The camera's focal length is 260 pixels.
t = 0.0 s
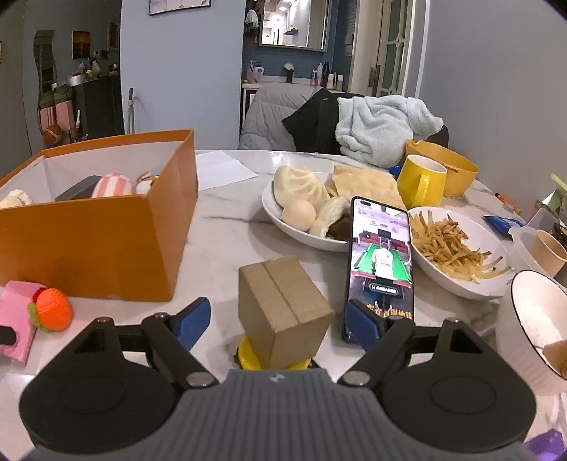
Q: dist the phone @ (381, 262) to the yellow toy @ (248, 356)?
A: My estimate is 0.155 meters.
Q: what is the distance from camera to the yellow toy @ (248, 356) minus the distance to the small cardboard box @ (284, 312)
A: 0.035 meters behind.
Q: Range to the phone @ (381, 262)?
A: About 0.251 meters from the camera.
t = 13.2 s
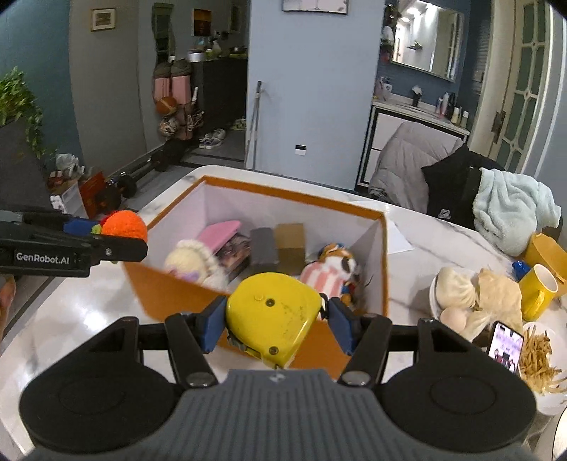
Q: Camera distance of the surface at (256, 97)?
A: About 1.695 meters from the camera.
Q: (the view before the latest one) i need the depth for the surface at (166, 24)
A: Looks like 1.244 meters.
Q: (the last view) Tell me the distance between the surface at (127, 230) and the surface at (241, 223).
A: I get 0.282 meters.
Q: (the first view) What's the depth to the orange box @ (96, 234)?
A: The camera is 0.184 meters from the orange box @ (96, 234).
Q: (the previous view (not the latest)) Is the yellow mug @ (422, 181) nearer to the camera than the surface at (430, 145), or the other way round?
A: It looks like the yellow mug @ (422, 181) is nearer.
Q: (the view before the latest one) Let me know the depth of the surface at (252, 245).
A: About 0.327 meters from the camera.
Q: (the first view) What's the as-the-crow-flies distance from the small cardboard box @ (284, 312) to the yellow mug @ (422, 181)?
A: Close to 0.339 meters.
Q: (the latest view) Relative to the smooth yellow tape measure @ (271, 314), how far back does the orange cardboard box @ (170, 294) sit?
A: The gap is 0.144 meters.
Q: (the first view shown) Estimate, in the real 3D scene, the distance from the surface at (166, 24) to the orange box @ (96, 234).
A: It comes to 1.917 meters.
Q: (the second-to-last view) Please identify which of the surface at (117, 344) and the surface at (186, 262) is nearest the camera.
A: the surface at (117, 344)
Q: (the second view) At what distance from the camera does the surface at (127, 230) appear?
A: I'd say 0.180 meters.
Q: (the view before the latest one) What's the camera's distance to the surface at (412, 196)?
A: About 0.396 meters.
